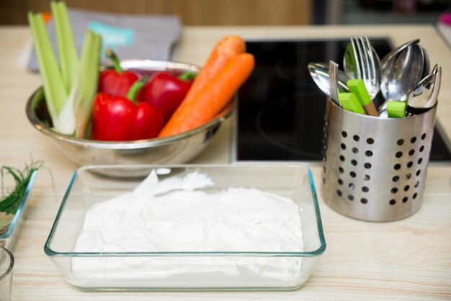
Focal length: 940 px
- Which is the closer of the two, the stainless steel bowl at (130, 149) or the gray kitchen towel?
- The stainless steel bowl.
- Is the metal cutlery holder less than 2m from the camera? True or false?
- True.
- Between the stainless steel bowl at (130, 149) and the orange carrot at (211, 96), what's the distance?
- Approx. 0.14m.
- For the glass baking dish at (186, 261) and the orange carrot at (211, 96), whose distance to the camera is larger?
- The orange carrot.
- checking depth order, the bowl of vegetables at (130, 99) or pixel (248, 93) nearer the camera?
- The bowl of vegetables at (130, 99).
